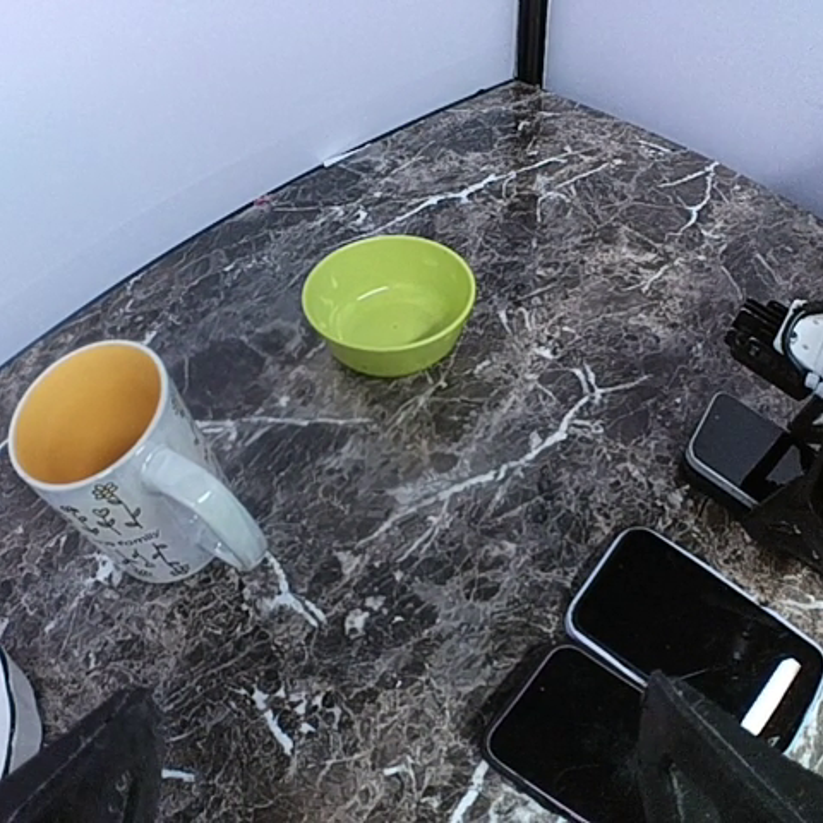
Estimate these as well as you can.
**Which side should I shove the white mug from, left or right, so it slides out of the frame across the more distant side edge?**
left

**Nudge the white mug a little leftward in the picture: are the glossy black phone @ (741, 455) and the white mug then further apart or closer together?**
further apart

**On a centred gripper, which side is a bumper pad against the glossy black phone least needed, left or right?**
left

